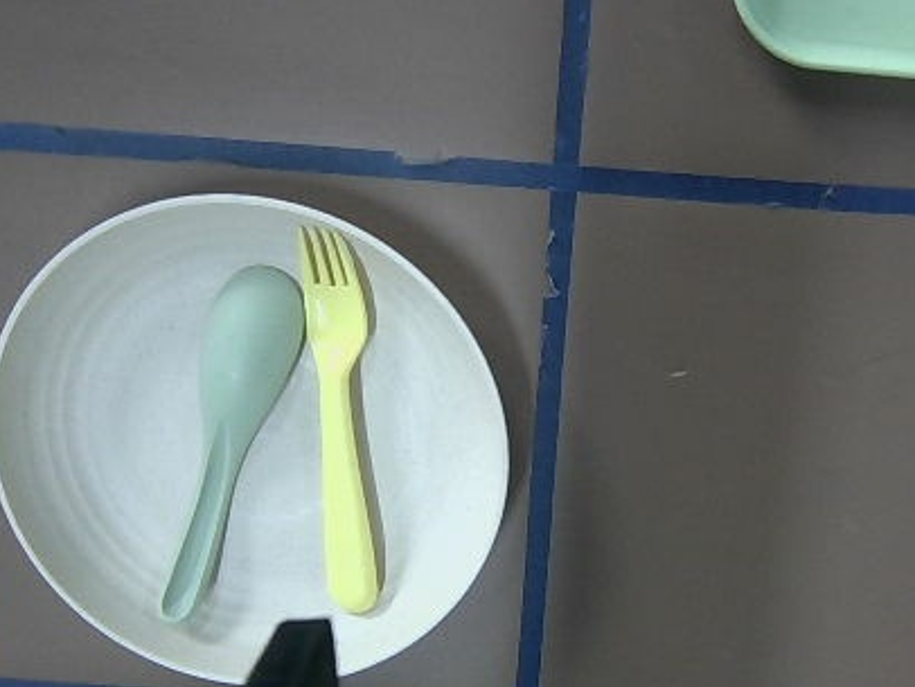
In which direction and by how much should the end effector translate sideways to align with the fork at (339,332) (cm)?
10.7 cm to the left
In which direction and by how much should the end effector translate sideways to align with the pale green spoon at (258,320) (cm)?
13.7 cm to the left
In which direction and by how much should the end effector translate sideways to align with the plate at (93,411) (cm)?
20.7 cm to the left
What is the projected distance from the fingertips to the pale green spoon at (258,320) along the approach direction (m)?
0.246 m
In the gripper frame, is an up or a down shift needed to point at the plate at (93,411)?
down
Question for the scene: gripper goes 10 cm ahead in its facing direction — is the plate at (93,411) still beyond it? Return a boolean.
true
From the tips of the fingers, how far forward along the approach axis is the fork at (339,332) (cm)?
24.8 cm
